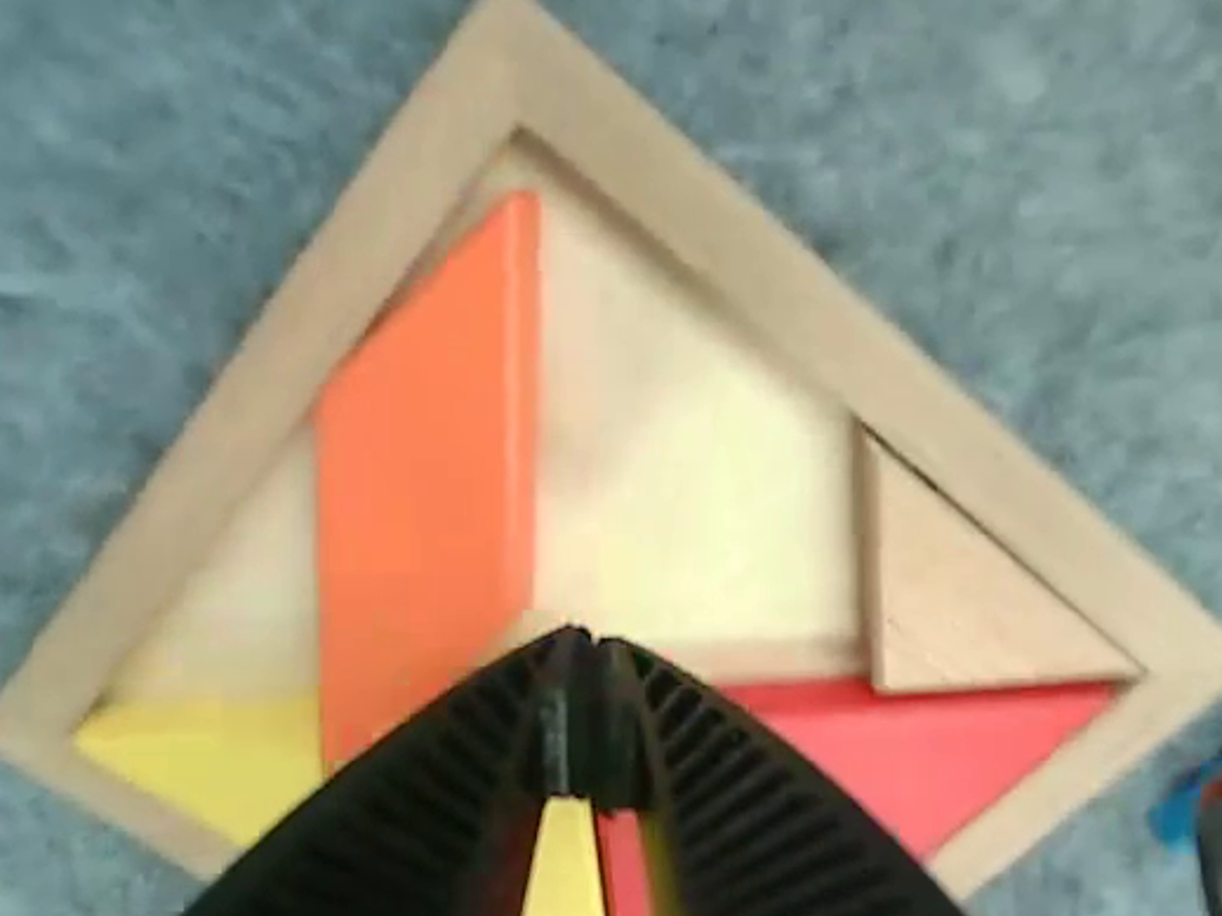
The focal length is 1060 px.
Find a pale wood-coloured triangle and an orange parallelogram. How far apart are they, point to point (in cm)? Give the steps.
Pale wood-coloured triangle: pixel (957, 599), depth ≈ 13.2 cm
Orange parallelogram: pixel (432, 483), depth ≈ 12.9 cm
Gap in the image plane ≈ 6.6 cm
Depth gap = 13.2 - 12.9 = 0.3 cm
Straight-line distance = sqrt(gap in the image plane^2 + depth gap^2) = sqrt(6.6^2 + 0.3^2) = 6.6 cm
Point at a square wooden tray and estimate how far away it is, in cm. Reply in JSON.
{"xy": [825, 344], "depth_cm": 12.2}
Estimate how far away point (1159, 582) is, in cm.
13.1
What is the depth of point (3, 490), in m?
0.14
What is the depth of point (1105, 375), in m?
0.13
